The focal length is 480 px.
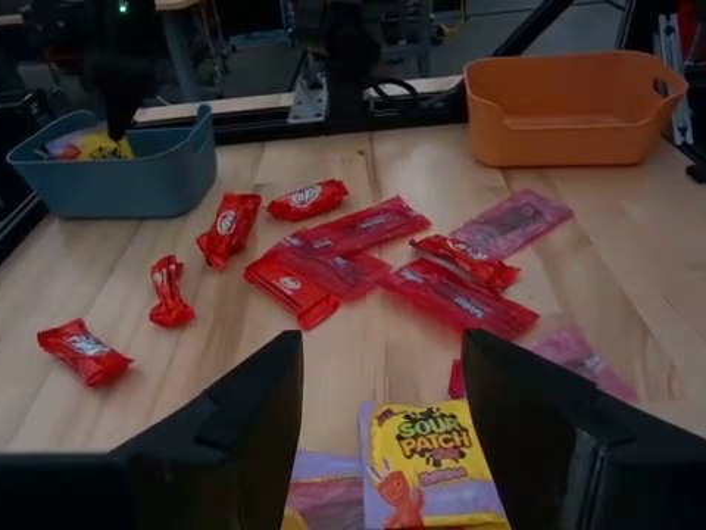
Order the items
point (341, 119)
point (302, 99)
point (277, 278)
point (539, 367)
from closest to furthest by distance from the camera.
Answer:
point (539, 367)
point (277, 278)
point (341, 119)
point (302, 99)

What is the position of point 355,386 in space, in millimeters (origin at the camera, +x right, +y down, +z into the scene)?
(1, 82, 321)

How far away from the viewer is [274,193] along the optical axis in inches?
20.86

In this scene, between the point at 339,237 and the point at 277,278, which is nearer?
the point at 277,278

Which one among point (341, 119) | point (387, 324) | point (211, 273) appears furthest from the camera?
point (341, 119)

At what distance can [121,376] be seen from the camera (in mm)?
344

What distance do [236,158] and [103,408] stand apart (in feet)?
1.227

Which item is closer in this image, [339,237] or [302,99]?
[339,237]

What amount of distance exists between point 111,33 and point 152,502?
1.674 feet

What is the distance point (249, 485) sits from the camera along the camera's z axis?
64mm

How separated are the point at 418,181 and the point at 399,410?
0.298 metres

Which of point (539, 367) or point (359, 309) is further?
point (359, 309)

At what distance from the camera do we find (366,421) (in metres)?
0.285

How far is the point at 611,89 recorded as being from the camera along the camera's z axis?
566 mm

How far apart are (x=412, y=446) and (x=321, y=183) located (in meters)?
0.305

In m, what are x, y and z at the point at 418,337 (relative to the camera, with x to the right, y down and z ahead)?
(0.047, 0.053, 0.349)

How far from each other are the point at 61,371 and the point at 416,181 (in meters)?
0.379

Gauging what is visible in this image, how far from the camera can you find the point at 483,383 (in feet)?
0.307

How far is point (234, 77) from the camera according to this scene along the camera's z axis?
338.8cm

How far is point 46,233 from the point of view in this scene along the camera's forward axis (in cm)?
50.9

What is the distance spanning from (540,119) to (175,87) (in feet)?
8.577

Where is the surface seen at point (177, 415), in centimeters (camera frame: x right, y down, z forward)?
(-2.5, 2.1, 6.6)

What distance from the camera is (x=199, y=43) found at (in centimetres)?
291.2
